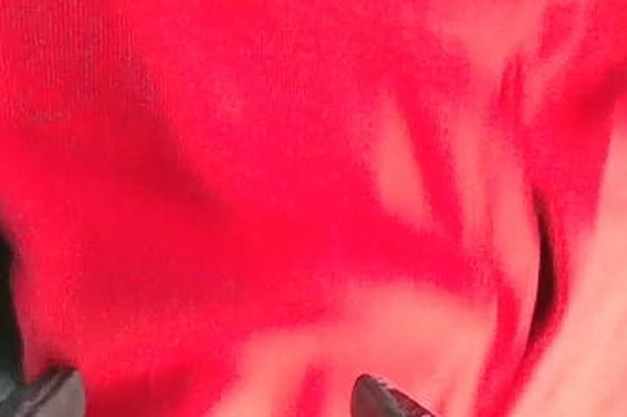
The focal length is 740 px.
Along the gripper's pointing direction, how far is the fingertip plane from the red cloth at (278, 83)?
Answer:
44 millimeters.
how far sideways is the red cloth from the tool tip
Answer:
Right by 12 millimeters.
